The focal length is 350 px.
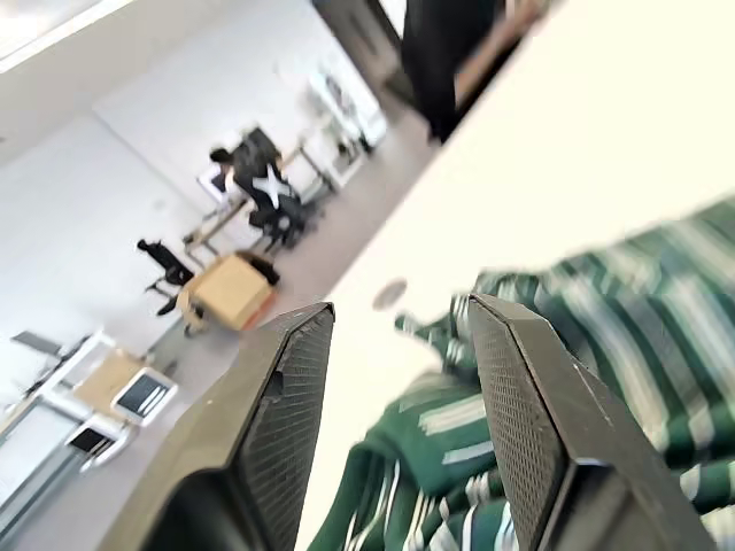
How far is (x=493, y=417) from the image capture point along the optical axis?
0.083 metres

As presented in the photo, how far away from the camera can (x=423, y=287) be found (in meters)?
0.381

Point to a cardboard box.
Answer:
(231, 290)

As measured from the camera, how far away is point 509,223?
1.186ft

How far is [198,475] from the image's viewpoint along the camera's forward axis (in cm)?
5.1

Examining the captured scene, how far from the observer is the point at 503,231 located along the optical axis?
358mm

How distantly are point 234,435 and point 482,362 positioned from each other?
0.203ft

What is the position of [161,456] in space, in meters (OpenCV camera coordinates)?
(-0.033, 0.025, 0.054)

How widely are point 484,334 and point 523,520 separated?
0.040 metres

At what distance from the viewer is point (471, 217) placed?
0.417 meters

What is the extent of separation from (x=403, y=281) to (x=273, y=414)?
36.0cm

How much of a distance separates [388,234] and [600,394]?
48.3 centimetres

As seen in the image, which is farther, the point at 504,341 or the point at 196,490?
the point at 504,341

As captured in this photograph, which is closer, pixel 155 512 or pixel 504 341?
pixel 155 512

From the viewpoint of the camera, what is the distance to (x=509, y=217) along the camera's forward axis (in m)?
0.368

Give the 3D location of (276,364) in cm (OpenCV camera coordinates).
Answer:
(-1.9, 1.3, 6.6)

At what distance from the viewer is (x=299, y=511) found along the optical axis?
0.073 meters
